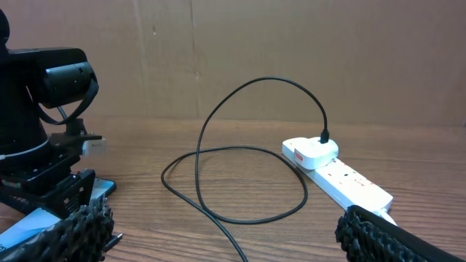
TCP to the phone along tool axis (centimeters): 16.5
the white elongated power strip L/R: right
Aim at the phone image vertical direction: down
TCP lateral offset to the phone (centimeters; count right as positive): -26.2
